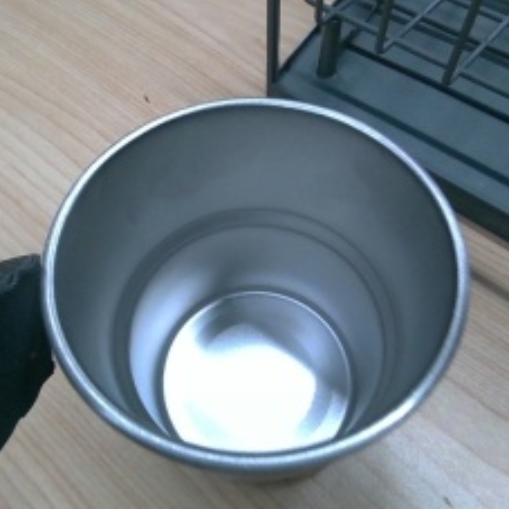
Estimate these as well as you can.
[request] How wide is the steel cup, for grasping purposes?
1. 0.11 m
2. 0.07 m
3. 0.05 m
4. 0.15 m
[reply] 2. 0.07 m
